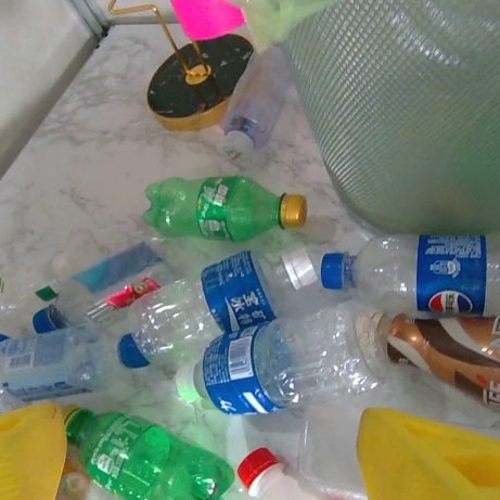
(1) If you traced a finger across the picture starting from its right side, would it hit the green bottle seen at (139, 457) after the red-capped bottle seen at (280, 491)?
1: no
2: yes
Solution: 2
(2) As the camera sees it, on which side, left or right, is the green bottle seen at (139, 457) free to be touched without a sideways swipe also catching the red-capped bottle seen at (280, 491)?
1: left
2: right
Solution: 1
